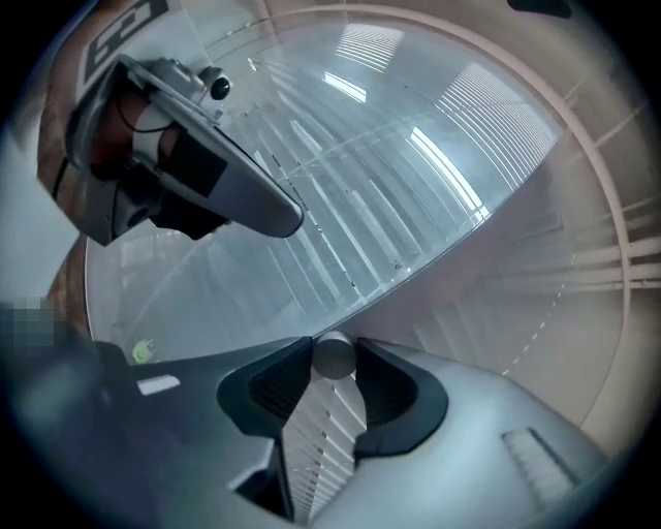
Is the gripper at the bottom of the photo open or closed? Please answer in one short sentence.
The gripper appears to be mostly closed, with its finger tips on either side of a pale round object.

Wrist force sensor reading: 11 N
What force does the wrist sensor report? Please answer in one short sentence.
The wrist force sensor reports 11 N.

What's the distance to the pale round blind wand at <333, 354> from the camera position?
9.8 centimeters

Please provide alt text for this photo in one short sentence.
A fisheye view shows black gripper fingers in the foreground, a grey device at the upper left, and a pale, shiny, striped surface behind them.

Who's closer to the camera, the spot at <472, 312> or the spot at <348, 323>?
the spot at <348, 323>

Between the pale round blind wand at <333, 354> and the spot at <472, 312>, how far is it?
15.9 centimeters

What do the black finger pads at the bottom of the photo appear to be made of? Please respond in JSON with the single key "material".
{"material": "rubber or plastic"}

